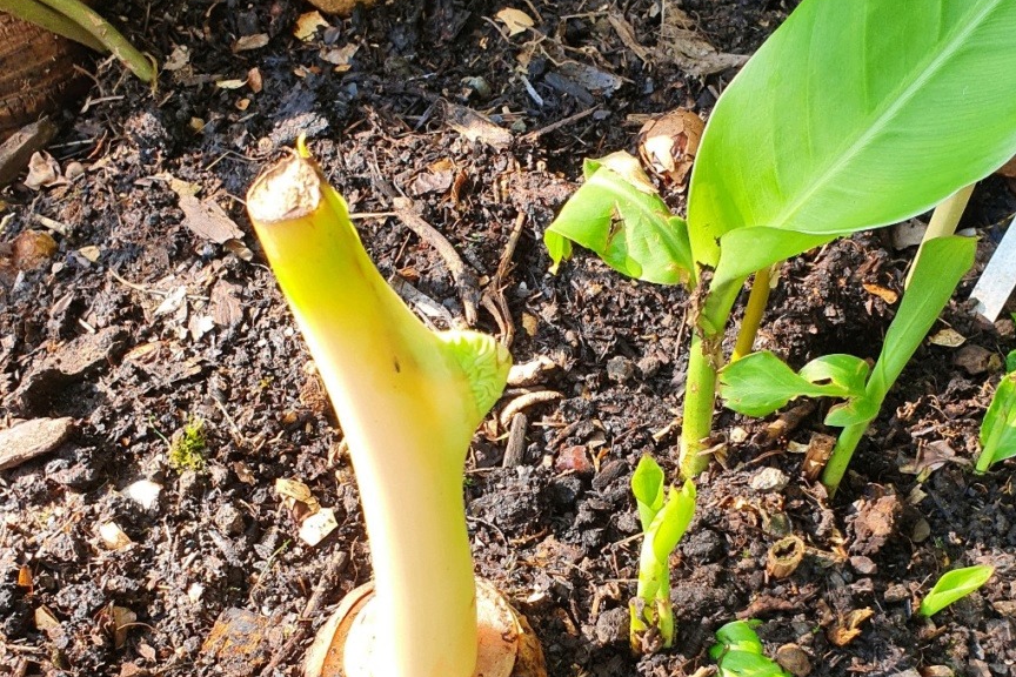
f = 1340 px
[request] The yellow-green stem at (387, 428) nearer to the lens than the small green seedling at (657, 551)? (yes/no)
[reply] Yes.
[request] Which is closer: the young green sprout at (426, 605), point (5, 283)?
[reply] The young green sprout at (426, 605).
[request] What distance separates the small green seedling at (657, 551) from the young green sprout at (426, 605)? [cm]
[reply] 11.4 cm.
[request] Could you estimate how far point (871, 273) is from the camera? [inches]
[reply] 30.8 in.
